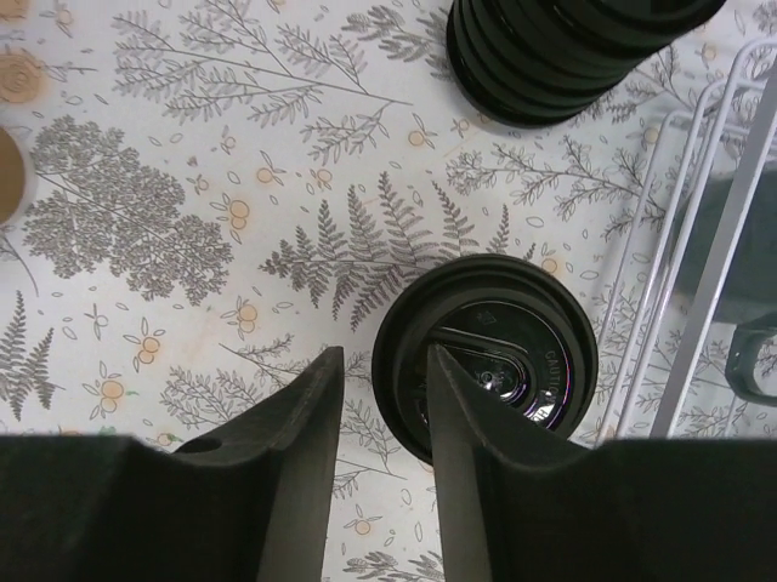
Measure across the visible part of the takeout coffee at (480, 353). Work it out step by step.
True size: about 8.6 cm
Opposite edges: (371, 375), (593, 331)
Size in pixels = sqrt((593 - 371)^2 + (375 - 331)^2) = 226 px
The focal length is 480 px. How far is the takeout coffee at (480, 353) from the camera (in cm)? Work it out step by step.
Distance = focal length * true size / size in pixels = 480 * 8.6 / 226 = 18.3 cm
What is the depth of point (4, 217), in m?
0.256
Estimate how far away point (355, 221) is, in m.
0.274
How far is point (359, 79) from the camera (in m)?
0.265
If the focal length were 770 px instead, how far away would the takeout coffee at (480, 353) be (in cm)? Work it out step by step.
Distance = focal length * true size / size in pixels = 770 * 8.6 / 226 = 29.3 cm
